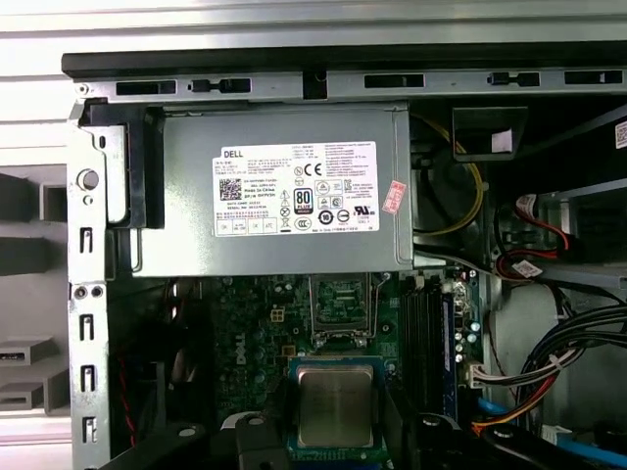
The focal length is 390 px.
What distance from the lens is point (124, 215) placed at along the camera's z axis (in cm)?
17.0

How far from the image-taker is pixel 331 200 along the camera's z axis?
18.3 cm

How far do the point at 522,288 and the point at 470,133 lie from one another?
205mm

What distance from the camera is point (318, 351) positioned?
32.1 cm

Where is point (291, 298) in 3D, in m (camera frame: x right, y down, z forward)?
(-0.019, 0.049, 0.323)

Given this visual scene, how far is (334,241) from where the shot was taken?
18.3cm

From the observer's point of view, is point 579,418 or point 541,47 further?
point 579,418

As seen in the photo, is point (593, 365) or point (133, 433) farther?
point (593, 365)

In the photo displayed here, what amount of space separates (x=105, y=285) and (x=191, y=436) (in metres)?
0.097

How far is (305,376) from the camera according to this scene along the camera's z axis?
0.489ft

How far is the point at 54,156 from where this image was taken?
339 mm

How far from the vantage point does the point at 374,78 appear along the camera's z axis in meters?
0.174

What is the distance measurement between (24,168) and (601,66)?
419mm

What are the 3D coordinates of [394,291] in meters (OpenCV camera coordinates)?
(0.067, 0.043, 0.324)

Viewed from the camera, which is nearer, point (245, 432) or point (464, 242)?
point (245, 432)

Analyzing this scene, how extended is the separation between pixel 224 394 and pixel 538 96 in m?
0.301

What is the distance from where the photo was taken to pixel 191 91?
0.569ft
